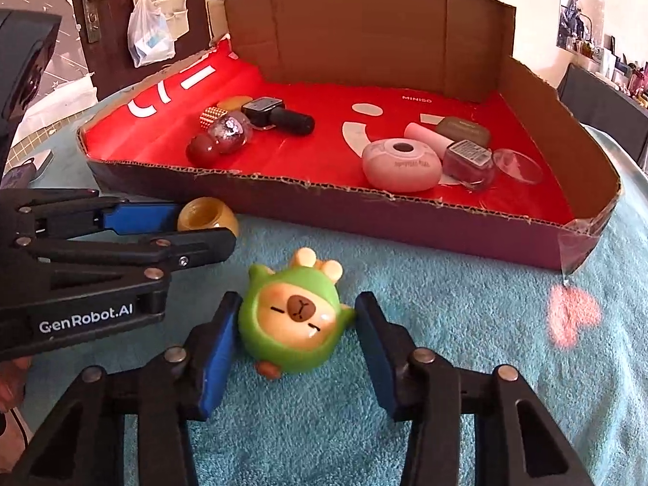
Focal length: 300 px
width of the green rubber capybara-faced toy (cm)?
3.8 centimetres

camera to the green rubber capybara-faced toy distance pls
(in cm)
9.5 centimetres

